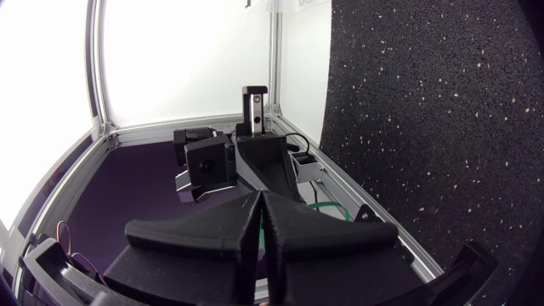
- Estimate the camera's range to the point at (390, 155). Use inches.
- 11.3 inches, roughly.
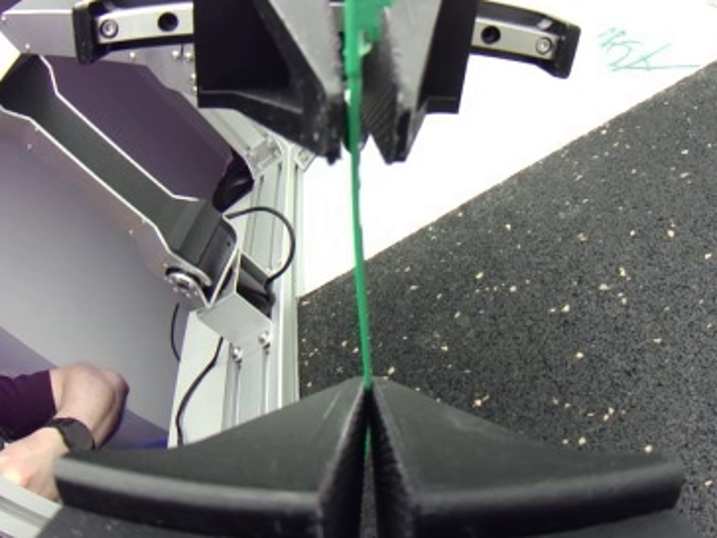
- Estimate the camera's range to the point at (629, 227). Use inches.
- 11.7 inches, roughly.
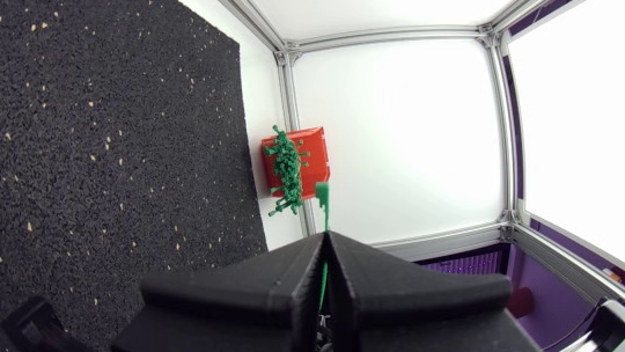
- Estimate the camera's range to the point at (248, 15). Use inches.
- 19.5 inches, roughly.
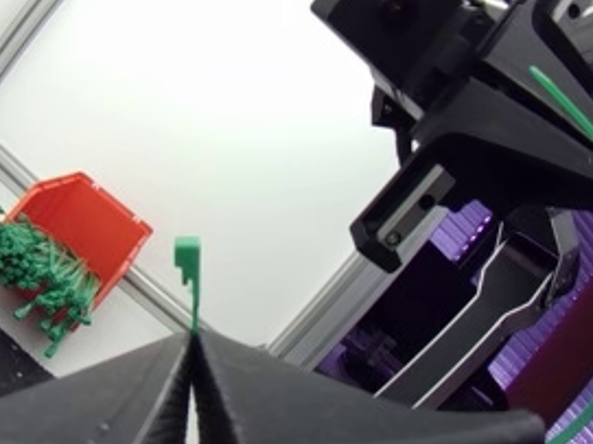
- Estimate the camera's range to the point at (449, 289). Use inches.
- 77.1 inches, roughly.
